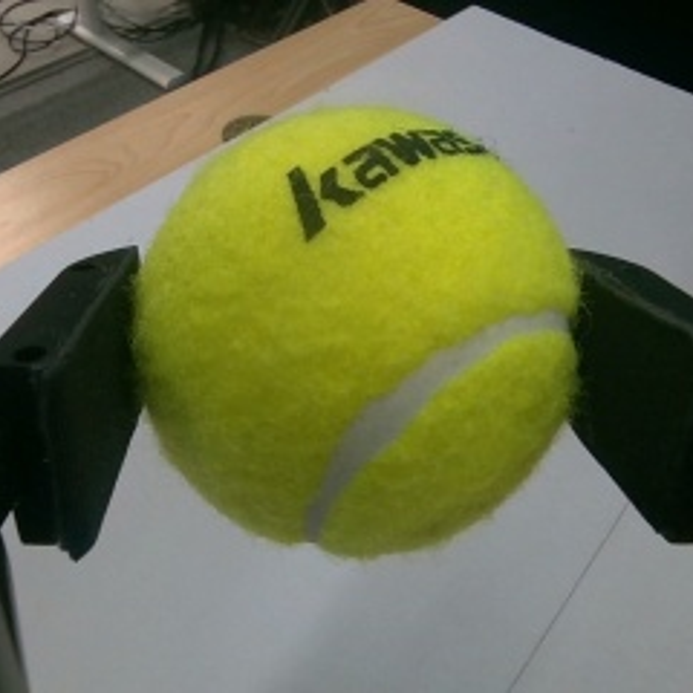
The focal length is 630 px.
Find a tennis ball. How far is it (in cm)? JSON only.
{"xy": [356, 281], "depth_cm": 6.2}
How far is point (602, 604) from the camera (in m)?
0.23
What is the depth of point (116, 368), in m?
0.09
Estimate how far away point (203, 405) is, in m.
0.07
